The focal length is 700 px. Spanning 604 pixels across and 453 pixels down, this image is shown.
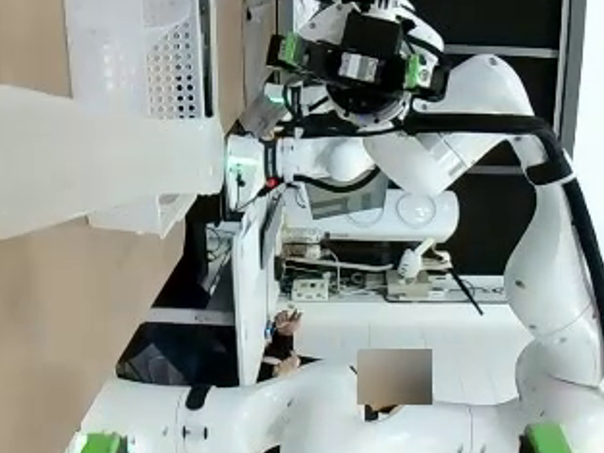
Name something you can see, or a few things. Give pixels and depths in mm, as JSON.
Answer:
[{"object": "flask", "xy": [80, 162], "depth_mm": 408}]

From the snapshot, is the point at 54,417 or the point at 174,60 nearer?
the point at 54,417

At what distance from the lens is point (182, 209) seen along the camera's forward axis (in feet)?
2.312

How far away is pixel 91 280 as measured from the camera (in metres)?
0.649

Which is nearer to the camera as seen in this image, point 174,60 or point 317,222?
point 174,60

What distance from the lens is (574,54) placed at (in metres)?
4.300

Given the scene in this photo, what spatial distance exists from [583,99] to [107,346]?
4312 millimetres

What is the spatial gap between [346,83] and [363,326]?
4445 mm

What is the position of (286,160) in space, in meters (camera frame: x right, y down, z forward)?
(-0.046, -0.193, 2.048)

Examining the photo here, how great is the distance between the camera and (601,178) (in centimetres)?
457.9

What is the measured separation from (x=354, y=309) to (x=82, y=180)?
479.7cm

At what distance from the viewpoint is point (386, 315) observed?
506.9 centimetres

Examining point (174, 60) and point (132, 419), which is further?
point (132, 419)

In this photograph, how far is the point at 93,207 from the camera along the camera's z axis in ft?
1.382

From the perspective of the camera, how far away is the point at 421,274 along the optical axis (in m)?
4.802

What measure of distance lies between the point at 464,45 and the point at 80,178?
14.621 feet

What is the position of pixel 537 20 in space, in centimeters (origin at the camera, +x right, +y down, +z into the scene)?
(157.7, -140.4, 439.3)

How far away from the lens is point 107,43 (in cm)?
57.0
